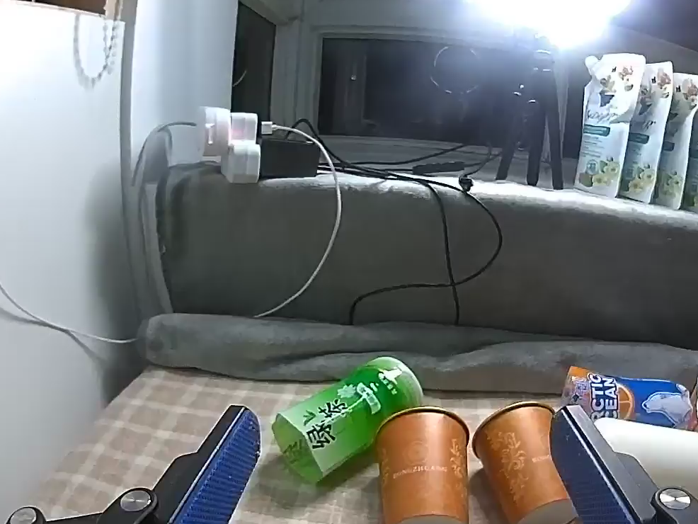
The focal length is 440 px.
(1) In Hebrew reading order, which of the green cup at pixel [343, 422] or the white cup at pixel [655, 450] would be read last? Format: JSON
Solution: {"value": "the green cup"}
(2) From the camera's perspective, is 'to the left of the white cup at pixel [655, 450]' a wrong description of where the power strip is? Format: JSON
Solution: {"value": "no"}
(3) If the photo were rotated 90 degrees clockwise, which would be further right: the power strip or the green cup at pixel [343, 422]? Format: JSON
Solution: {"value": "the power strip"}
